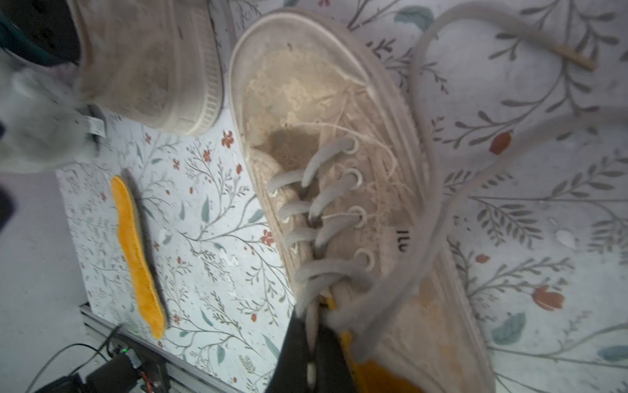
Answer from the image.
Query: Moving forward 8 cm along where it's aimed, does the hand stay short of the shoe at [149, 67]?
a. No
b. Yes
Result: b. Yes
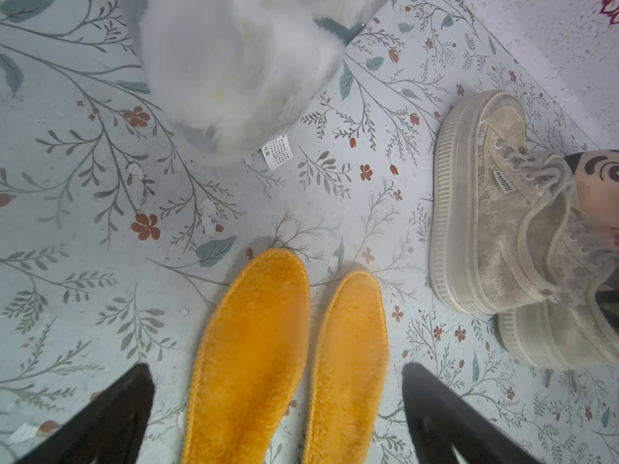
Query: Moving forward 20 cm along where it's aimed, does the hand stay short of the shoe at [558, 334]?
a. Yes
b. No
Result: b. No
